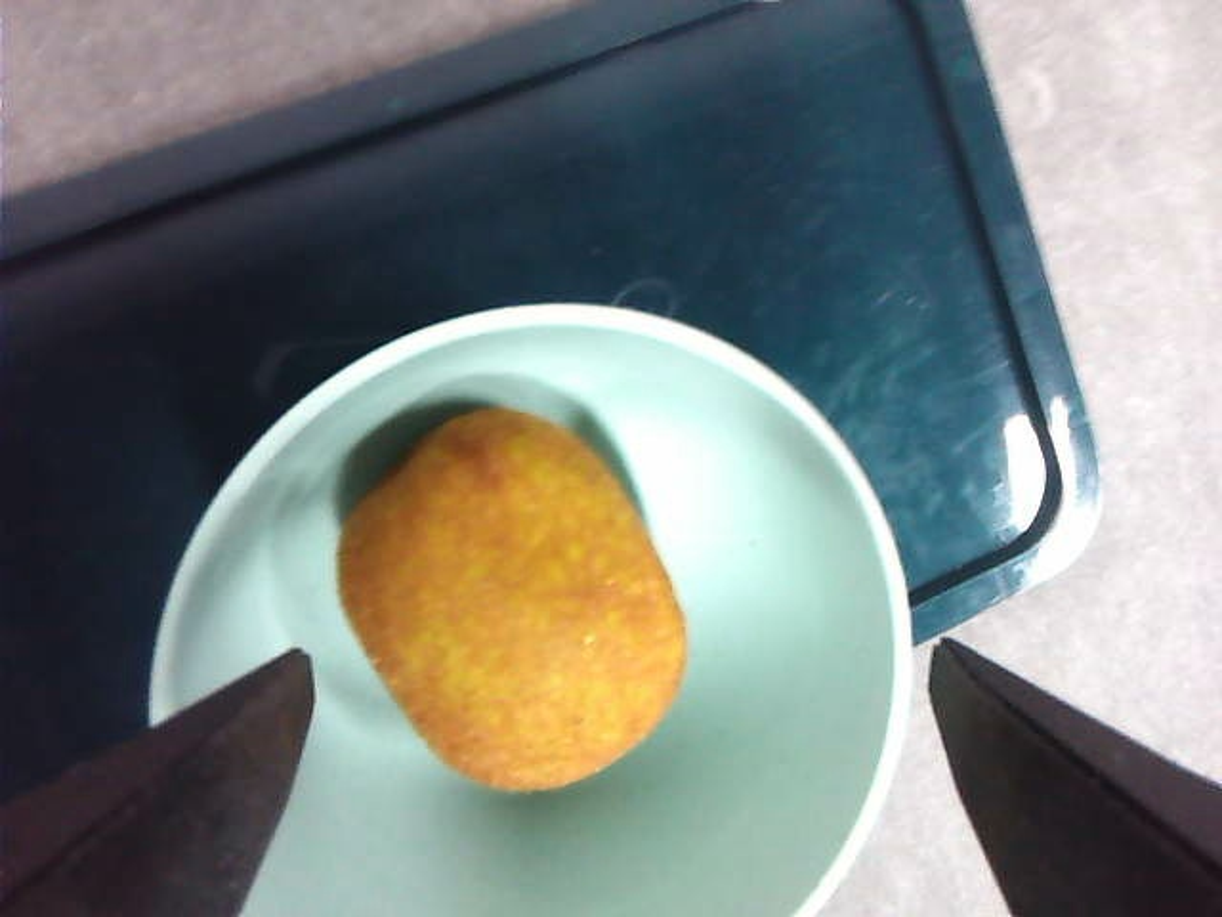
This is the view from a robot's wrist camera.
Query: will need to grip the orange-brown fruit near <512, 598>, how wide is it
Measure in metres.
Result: 0.052 metres
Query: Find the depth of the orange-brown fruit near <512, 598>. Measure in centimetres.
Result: 14.3 centimetres
